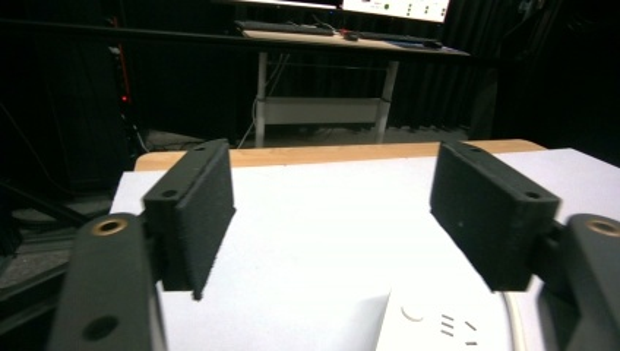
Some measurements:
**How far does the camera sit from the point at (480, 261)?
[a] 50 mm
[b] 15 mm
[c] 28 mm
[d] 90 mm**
[d] 90 mm

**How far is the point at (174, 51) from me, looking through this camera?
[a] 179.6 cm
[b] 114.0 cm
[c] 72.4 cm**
[a] 179.6 cm

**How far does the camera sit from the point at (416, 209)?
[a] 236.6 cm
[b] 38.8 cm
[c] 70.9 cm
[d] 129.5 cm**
[b] 38.8 cm

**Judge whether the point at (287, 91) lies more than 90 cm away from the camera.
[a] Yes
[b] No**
[a] Yes

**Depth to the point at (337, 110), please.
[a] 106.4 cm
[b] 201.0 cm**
[b] 201.0 cm

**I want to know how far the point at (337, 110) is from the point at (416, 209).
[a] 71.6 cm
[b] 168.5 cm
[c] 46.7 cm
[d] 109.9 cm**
[b] 168.5 cm

